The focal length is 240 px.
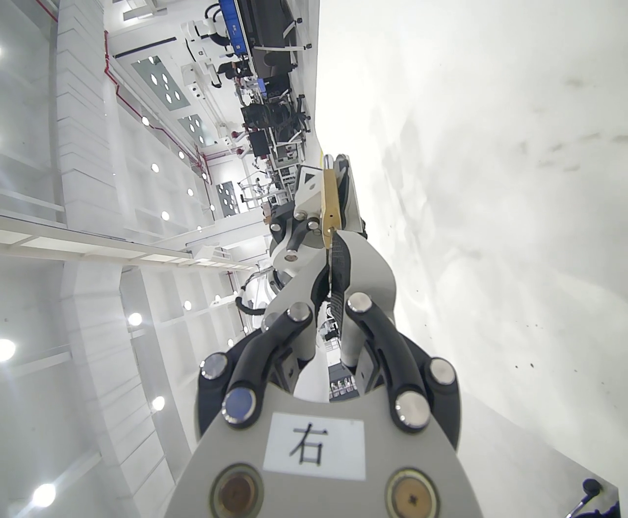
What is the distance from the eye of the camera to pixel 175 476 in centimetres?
298.4

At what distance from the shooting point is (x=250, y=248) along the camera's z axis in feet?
20.529

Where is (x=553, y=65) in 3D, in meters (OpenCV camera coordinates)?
(0.107, -0.085, 0.098)

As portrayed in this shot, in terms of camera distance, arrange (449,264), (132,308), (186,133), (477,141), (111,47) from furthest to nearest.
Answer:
1. (186,133)
2. (111,47)
3. (132,308)
4. (449,264)
5. (477,141)

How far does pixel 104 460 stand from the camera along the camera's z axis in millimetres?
2196

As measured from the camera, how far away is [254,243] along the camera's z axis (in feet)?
20.400

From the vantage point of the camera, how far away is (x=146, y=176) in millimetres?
4302

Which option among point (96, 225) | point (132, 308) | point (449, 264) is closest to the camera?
point (449, 264)

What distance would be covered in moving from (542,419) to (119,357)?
3.957 meters

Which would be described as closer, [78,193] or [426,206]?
[426,206]

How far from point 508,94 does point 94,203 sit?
14.283 ft

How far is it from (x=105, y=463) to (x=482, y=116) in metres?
3.988

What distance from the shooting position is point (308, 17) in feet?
7.707

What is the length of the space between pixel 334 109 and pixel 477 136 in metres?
0.310

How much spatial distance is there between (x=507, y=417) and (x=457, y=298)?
0.437 ft

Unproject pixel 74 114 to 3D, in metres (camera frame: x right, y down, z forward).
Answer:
(-3.411, -1.860, 2.872)

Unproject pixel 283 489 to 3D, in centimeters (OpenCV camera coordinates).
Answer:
(-0.9, 5.6, 5.1)

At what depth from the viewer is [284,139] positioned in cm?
463.6

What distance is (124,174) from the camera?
11.909 ft

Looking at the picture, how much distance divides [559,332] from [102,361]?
3.848 meters

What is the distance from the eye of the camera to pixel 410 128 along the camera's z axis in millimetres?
222

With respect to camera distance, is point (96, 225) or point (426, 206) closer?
point (426, 206)
